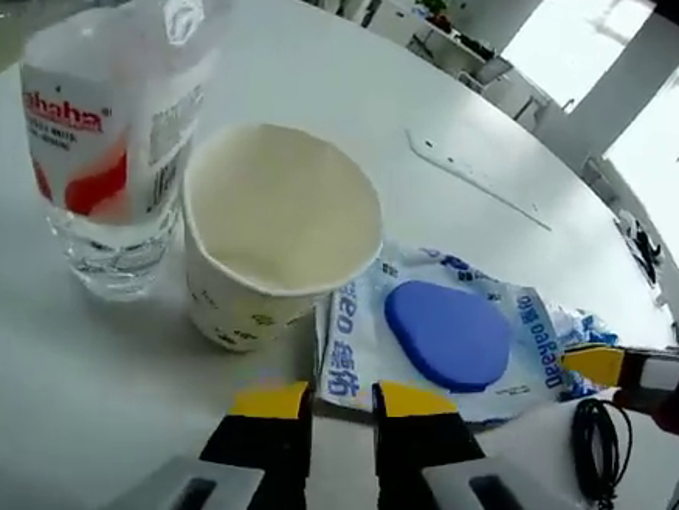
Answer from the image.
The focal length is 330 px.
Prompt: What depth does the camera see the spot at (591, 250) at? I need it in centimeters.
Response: 53.2 cm.

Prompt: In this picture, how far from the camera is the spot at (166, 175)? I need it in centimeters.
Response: 8.5 cm.

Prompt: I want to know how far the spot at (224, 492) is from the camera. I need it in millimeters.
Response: 52 mm.

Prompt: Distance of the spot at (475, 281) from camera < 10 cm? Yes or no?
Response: No.

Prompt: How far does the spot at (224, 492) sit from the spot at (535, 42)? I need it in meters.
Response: 4.566 m.

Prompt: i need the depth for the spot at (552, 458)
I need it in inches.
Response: 7.2 in.

